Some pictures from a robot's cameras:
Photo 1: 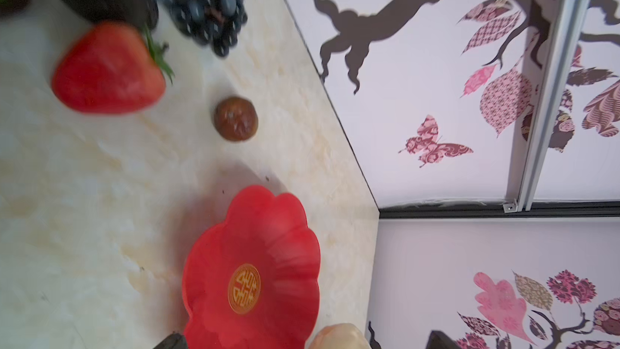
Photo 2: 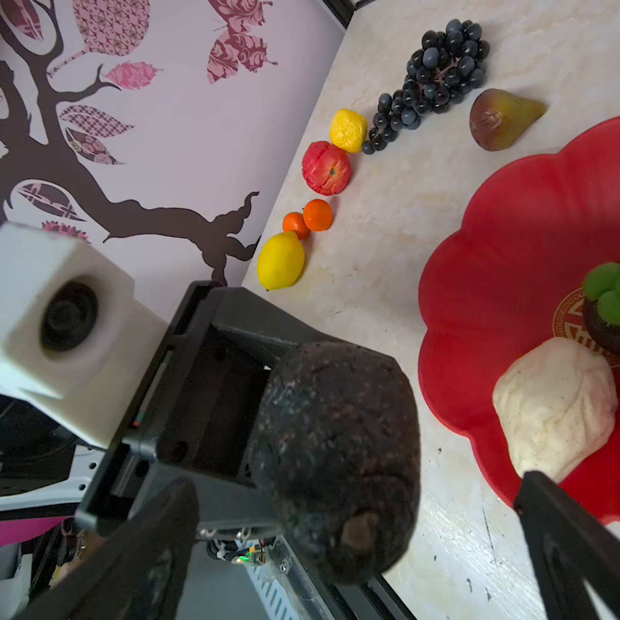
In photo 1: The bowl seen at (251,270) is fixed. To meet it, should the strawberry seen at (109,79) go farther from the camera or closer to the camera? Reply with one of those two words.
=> Farther
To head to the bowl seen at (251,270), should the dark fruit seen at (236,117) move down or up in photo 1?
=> Down
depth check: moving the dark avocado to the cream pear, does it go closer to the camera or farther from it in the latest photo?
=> Farther
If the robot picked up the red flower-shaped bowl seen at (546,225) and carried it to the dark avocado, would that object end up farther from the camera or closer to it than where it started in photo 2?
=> Closer
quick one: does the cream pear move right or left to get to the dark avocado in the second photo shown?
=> Left
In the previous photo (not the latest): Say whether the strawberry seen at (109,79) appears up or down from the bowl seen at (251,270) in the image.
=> Up
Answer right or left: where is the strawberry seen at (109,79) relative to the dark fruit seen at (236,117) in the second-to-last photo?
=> Left
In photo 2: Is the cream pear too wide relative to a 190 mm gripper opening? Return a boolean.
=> False
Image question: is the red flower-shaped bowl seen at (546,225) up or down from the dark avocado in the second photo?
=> Up
